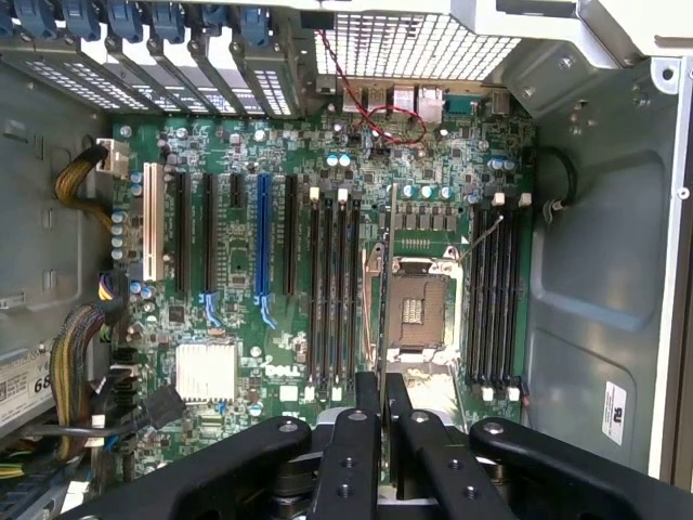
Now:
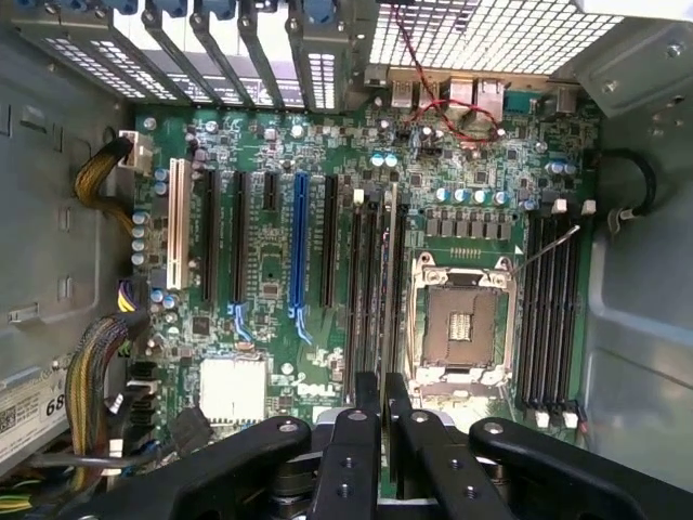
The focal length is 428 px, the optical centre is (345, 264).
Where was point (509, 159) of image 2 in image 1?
[454, 157]
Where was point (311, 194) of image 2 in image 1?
[273, 192]
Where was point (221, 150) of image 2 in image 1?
[191, 154]
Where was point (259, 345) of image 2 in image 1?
[229, 330]
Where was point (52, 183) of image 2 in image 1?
[35, 187]
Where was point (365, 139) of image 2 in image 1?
[321, 141]
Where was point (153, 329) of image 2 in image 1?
[133, 318]
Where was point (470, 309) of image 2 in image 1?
[421, 294]
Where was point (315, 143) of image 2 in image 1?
[276, 146]
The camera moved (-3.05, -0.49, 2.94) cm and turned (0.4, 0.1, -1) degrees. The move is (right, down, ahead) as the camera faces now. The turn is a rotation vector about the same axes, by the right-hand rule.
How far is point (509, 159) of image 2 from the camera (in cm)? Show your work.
Same point in image 1: (454, 157)
Lens distortion: small
Without the rotation = (454, 157) rotated by (-0.4, -0.1, 1) degrees = (455, 162)
Shift in x = 455 − 509 = -54 px
Pixels from centre = 455 − 345 = 110 px
Depth = (focal length × move right − pixels from centre × move ahead) ÷ shift = (428 × (-3.05) − 110 × 2.94) ÷ (-54) = (-1305.4 − 323.4) ÷ (-54) = -1628.8 ÷ (-54) = 30.2 cm
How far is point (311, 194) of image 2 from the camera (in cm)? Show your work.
Same point in image 1: (273, 192)
Lens distortion: small
Without the rotation = (273, 192) rotated by (-0.4, -0.1, 1) degrees = (274, 194)
Shift in x = 274 − 311 = -37 px
Pixels from centre = 274 − 345 = -71 px
Depth = (focal length × move right − pixels from centre × move ahead) ÷ shift = (428 × (-3.05) − (-71) × 2.94) ÷ (-37) = (-1305.4 − (-208.74)) ÷ (-37) = -1096.66 ÷ (-37) = 29.6 cm
